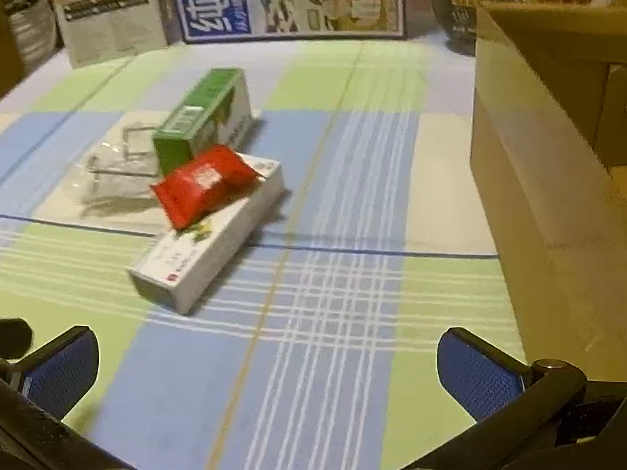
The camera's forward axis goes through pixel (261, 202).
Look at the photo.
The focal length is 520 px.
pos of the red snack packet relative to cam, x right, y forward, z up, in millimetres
-43, 320, 11
